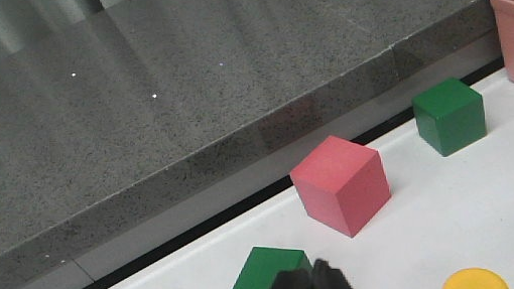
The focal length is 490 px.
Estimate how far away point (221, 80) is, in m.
0.547
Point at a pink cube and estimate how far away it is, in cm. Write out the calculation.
Location: (340, 180)
Endpoints: (311, 152), (373, 213)
Span in pixels = √((373 - 311)² + (213 - 152)²) = 87 px
True span ≈ 8.0 cm
Depth = focal length × true span / span in pixels = 490 × 8.0 / 87 = 45.1 cm
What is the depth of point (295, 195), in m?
0.511
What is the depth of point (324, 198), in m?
0.429
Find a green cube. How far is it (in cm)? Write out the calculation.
Location: (450, 110)
Endpoints: (419, 132), (482, 99)
Span in pixels = √((482 - 419)² + (132 - 99)²) = 71 px
True span ≈ 6.9 cm
Depth = focal length × true span / span in pixels = 490 × 6.9 / 71 = 47.6 cm
